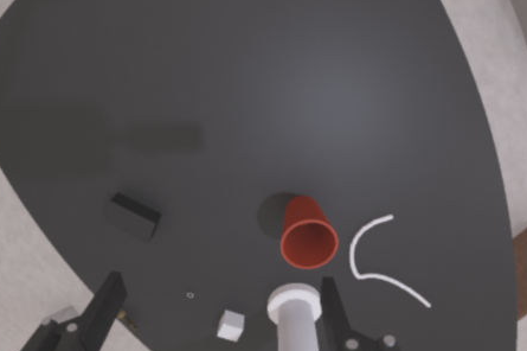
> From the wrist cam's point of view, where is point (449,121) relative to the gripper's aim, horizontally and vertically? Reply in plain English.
Move 11.2 inches right and 1.3 inches up.
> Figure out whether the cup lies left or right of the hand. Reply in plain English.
Hmm, right.
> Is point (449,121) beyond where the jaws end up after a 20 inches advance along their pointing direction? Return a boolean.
False
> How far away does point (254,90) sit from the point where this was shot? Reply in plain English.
It's about 15.4 inches away.
